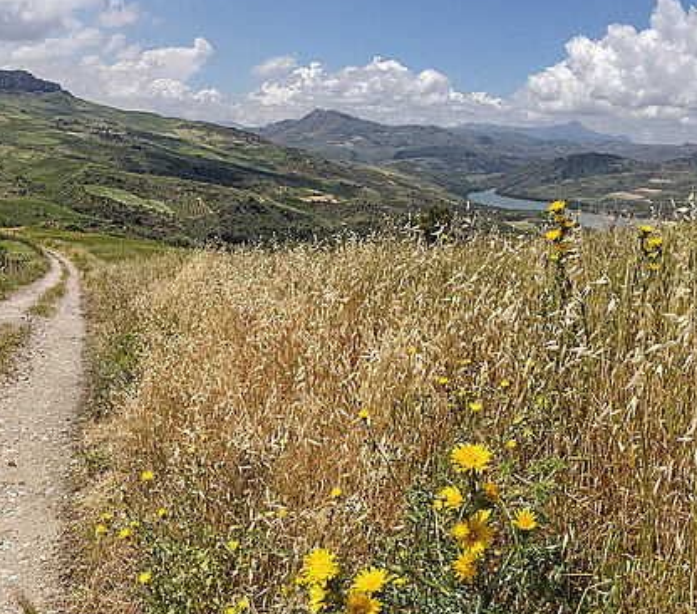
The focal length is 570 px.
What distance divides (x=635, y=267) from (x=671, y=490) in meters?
2.12

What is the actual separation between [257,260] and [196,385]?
3.99m

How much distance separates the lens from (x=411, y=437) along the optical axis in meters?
3.64

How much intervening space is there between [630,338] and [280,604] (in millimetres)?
2709

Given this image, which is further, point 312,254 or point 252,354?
point 312,254

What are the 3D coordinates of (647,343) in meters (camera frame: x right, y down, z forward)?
(1.86, 0.23, 3.60)

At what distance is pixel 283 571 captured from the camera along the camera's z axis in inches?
134

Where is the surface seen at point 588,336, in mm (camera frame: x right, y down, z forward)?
(1588, 198, 3826)

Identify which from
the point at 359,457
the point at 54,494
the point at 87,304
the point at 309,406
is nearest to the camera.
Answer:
the point at 359,457

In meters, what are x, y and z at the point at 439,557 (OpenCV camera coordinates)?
(0.39, 1.08, 2.45)

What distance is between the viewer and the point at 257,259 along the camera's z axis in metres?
9.70

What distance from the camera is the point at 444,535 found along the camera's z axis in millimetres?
2604

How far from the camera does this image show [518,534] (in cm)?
248

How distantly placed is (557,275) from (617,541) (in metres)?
2.34

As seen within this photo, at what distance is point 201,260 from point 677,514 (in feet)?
39.8

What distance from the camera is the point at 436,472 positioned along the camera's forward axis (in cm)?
324

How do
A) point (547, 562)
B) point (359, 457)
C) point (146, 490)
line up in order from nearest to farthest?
point (547, 562) → point (359, 457) → point (146, 490)

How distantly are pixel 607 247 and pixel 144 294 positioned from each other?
11.3 meters

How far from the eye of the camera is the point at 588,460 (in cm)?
318

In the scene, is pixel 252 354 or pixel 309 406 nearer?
pixel 309 406

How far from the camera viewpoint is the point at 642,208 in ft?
19.4

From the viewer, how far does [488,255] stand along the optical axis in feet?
17.0

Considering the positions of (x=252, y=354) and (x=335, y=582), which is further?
(x=252, y=354)
